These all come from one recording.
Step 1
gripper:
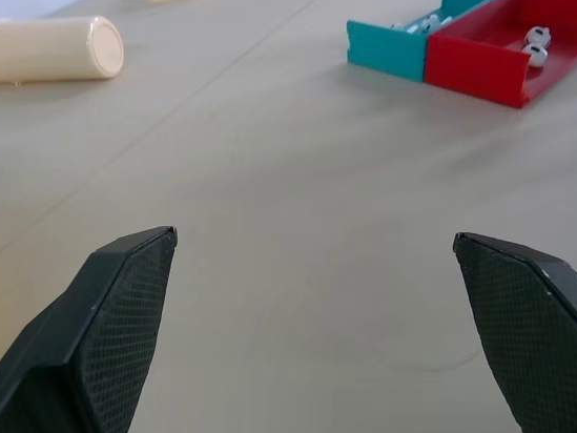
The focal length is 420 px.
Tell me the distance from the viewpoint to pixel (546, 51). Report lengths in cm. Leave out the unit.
31.6
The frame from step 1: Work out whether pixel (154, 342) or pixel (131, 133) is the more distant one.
pixel (131, 133)
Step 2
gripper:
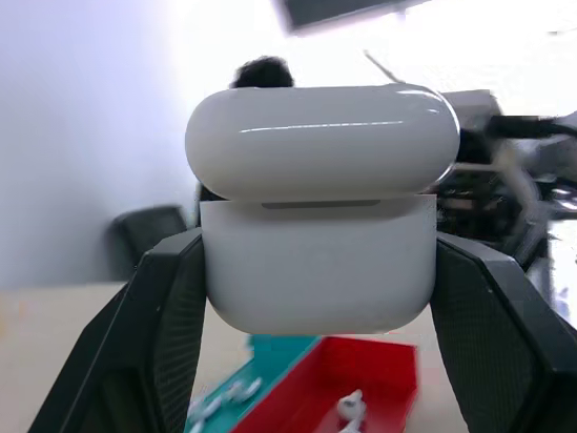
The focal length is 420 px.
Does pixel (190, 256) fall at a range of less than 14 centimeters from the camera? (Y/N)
Y
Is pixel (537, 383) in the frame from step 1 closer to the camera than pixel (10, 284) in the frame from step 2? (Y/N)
Y
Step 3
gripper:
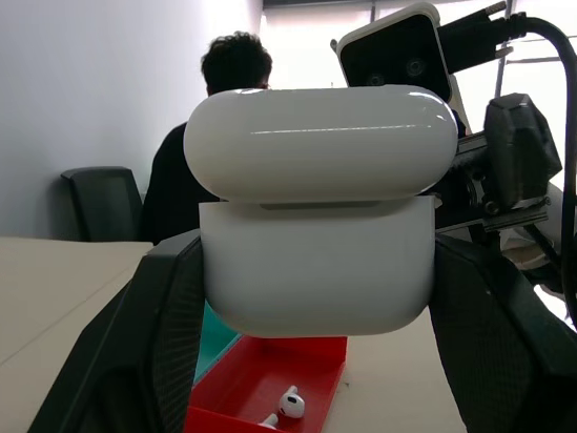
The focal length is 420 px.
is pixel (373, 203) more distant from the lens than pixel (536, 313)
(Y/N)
Y
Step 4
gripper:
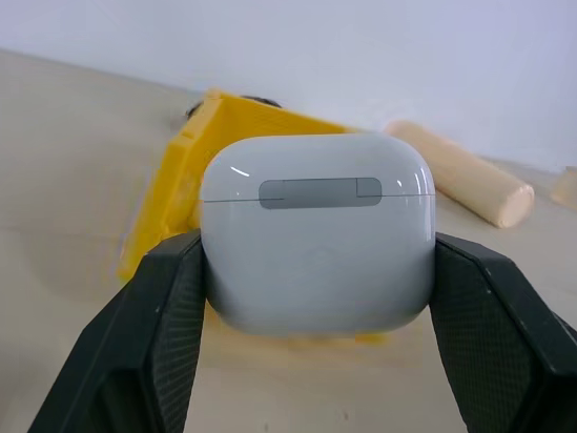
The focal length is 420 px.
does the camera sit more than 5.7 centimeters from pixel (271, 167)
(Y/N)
Y
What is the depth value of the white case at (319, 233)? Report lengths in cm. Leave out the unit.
8.7
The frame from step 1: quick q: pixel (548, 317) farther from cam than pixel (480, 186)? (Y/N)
N
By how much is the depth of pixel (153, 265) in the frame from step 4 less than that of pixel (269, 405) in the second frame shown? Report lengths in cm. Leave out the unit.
21.2
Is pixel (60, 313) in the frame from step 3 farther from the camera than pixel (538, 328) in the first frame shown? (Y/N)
Y
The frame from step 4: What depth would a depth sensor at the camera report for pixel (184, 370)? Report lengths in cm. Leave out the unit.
7.3
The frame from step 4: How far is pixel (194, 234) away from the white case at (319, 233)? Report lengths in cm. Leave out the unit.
3.1
